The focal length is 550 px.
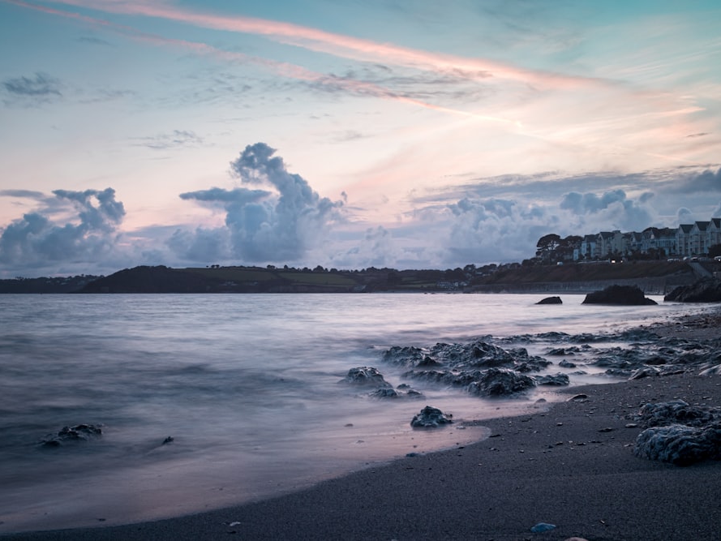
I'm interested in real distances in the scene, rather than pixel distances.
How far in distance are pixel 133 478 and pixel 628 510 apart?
5.07 m

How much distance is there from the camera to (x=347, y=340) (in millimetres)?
24508

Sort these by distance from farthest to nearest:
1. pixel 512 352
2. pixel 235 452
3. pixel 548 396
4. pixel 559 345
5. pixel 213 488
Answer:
pixel 559 345 > pixel 512 352 > pixel 548 396 > pixel 235 452 > pixel 213 488

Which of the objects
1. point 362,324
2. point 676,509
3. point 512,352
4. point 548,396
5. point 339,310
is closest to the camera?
point 676,509

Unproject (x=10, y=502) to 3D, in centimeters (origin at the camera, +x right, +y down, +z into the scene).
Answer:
(-355, 236, 557)

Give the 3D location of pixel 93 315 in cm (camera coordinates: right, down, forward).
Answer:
(-2110, 355, 4346)

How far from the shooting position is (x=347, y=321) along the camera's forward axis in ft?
121

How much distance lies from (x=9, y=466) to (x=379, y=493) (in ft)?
16.7

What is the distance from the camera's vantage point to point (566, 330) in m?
26.4

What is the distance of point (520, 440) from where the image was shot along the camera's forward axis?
21.7ft

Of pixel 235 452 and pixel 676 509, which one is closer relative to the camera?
pixel 676 509

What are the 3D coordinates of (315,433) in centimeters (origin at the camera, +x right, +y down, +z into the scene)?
(-67, 243, 823)

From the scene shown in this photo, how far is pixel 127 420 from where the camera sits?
9632 millimetres

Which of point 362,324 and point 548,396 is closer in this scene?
point 548,396

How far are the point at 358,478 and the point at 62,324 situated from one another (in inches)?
1241

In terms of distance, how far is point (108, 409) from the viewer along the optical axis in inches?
418

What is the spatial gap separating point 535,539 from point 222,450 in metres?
4.92

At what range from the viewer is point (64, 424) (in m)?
9.41

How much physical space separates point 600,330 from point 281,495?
2305 centimetres

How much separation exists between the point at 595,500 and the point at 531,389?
22.1ft

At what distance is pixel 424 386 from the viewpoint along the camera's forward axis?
12131 mm

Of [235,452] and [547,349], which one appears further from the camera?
[547,349]

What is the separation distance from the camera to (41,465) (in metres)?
6.93
